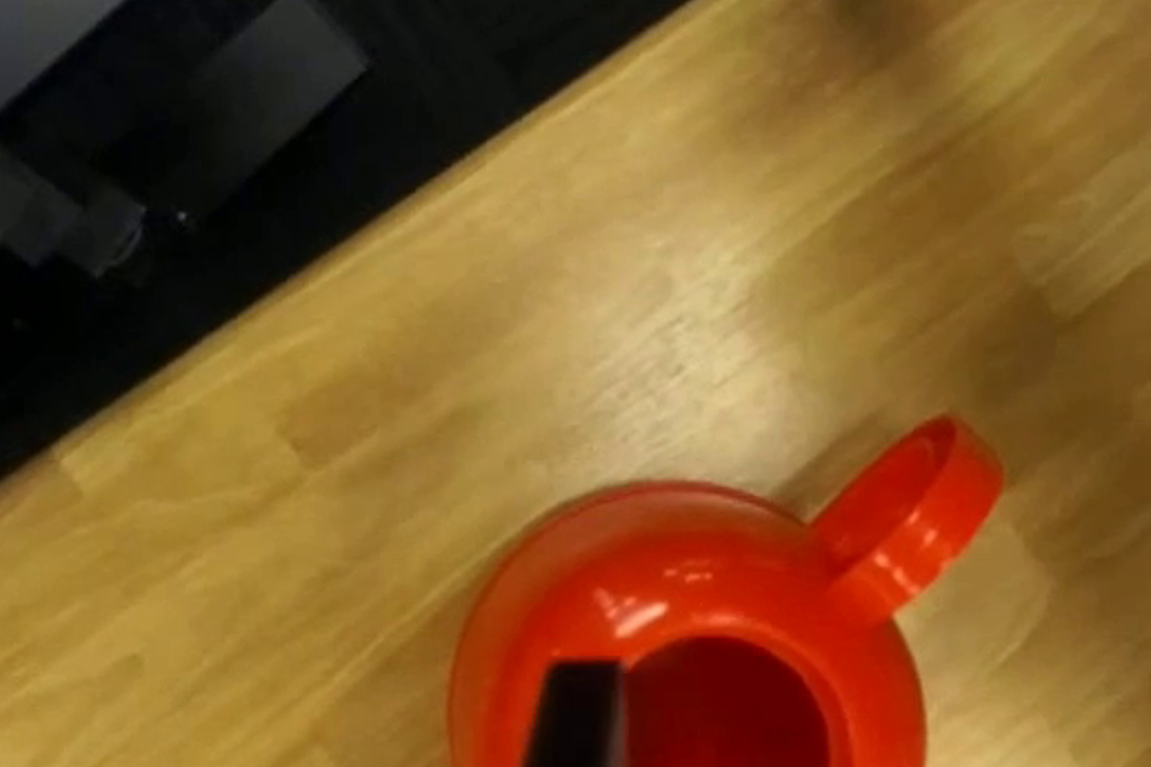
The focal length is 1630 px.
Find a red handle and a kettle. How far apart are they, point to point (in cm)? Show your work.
Red handle: at (905, 516), depth ≈ 32.9 cm
Kettle: at (667, 576), depth ≈ 33.4 cm
Gap in the image plane ≈ 5.0 cm
Depth gap = 33.4 − 32.9 = 0.5 cm
Distance = √(gap in the image plane² + depth gap²) = √(5.0² + 0.5²) = 5.0 cm
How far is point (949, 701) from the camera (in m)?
0.426
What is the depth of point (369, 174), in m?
1.060
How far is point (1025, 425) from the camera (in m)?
0.424
